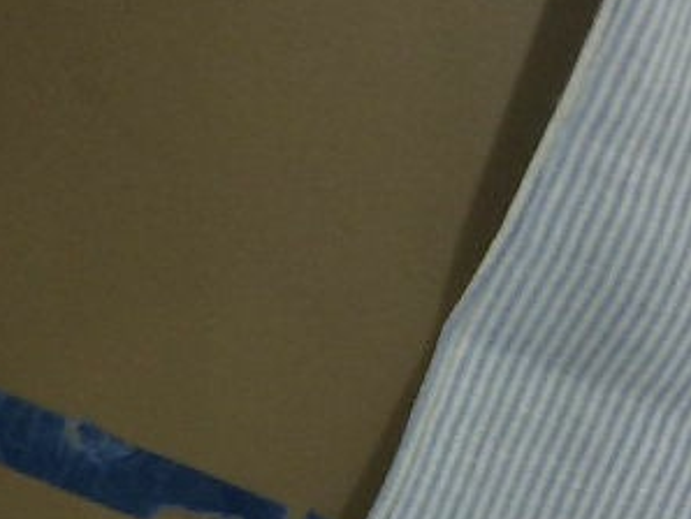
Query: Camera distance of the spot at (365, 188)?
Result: 16.4 centimetres
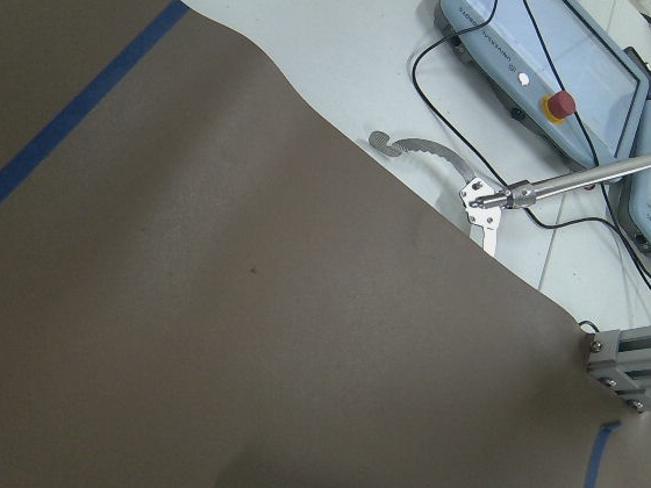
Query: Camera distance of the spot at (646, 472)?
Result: 40.1 centimetres
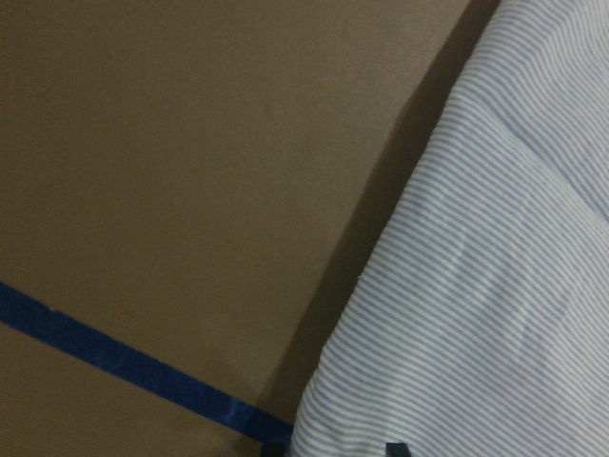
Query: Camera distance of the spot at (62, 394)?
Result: 13.0 centimetres
